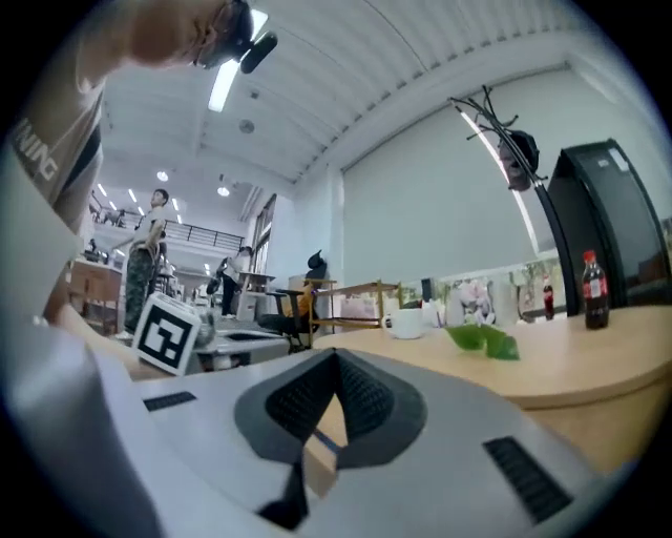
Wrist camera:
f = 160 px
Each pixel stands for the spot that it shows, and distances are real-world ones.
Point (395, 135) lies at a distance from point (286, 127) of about 154 centimetres.
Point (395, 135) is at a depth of 161 centimetres.
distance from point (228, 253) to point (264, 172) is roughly 579 centimetres
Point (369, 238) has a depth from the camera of 170 centimetres.
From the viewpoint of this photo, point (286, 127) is 180 centimetres away.
